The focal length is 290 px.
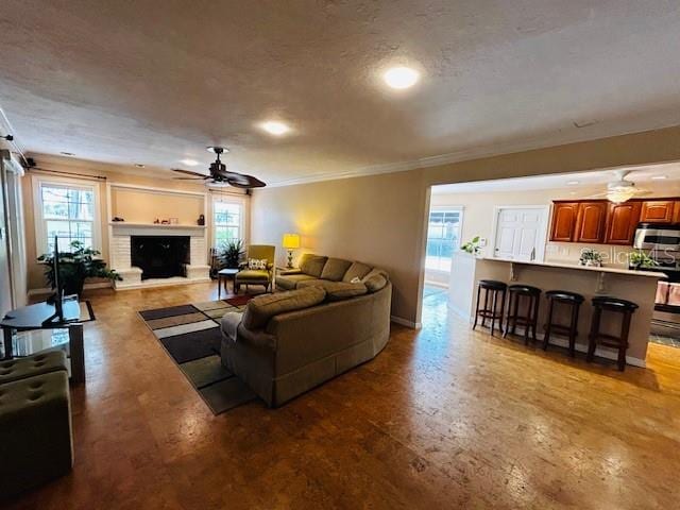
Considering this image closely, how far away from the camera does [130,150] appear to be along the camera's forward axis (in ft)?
14.4

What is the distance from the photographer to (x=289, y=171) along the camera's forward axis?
5629mm

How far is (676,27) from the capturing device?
140 cm

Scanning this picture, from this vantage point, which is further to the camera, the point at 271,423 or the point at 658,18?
the point at 271,423

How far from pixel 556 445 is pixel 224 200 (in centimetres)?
760

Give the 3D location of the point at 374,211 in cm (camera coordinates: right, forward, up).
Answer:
(59, 490, 73)

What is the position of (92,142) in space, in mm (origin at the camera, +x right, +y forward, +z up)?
(-3477, 4055, 1578)

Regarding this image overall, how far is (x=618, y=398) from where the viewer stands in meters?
2.70

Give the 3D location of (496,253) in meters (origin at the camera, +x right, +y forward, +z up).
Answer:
(3.76, 6.91, 0.04)

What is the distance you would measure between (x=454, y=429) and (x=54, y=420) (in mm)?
2567

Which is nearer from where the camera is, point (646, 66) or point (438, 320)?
point (646, 66)

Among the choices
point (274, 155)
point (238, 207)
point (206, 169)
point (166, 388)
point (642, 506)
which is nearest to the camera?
point (642, 506)

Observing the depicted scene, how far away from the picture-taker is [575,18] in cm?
137

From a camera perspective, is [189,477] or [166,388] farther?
[166,388]

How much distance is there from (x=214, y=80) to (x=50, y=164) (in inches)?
208

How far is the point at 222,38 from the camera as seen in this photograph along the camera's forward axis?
1629mm

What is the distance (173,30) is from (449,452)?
3092mm

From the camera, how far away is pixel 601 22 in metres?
1.39

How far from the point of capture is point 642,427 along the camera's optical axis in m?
2.30

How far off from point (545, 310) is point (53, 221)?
845 centimetres

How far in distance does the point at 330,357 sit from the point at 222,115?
8.47 feet

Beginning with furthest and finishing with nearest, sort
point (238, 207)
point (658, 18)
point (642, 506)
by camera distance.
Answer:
point (238, 207) → point (642, 506) → point (658, 18)

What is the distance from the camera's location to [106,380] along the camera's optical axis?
2.64m
